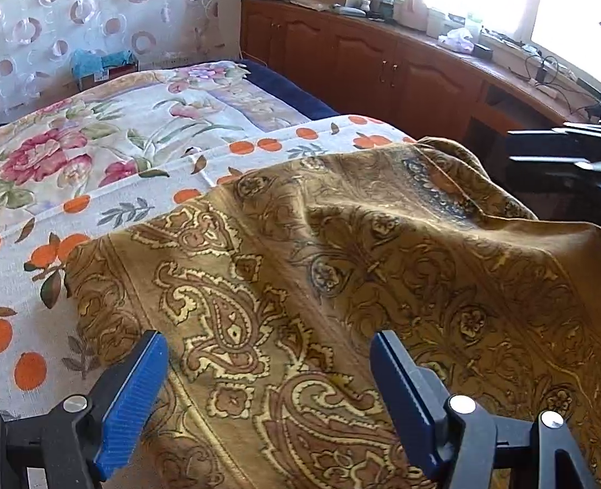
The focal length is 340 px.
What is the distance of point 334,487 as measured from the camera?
0.098m

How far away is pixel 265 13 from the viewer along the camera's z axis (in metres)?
1.562

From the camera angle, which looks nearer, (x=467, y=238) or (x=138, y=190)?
(x=467, y=238)

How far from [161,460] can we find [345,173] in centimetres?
19.2

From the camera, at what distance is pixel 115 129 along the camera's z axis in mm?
775

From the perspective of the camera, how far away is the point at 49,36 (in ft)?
3.564

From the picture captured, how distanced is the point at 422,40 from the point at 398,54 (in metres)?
0.120

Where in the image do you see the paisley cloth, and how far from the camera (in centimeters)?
[332, 300], 15.8 centimeters

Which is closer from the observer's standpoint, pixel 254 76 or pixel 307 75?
pixel 254 76

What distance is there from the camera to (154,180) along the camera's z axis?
0.223m

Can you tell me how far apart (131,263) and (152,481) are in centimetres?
9.7

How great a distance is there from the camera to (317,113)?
967mm

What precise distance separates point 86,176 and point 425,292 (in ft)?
2.392

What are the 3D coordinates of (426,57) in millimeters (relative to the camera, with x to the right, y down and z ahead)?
(495, -707, 1095)

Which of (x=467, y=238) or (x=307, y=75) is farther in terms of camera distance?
(x=307, y=75)

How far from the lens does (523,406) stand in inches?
4.92

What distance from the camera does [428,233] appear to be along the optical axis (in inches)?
6.51

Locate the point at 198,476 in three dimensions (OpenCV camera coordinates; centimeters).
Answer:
(-3.3, 8.0, 9.3)
